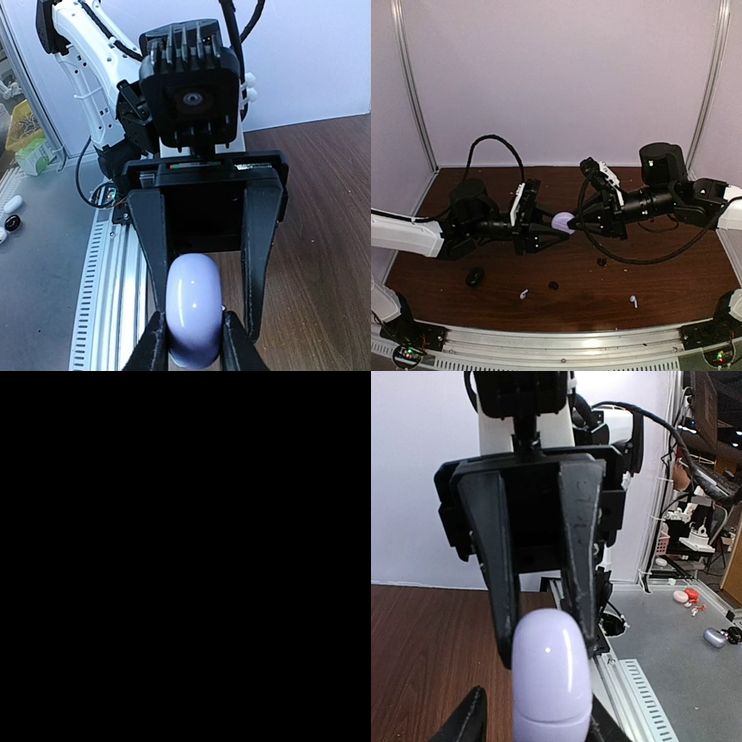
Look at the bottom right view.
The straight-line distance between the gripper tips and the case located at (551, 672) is 4 cm.
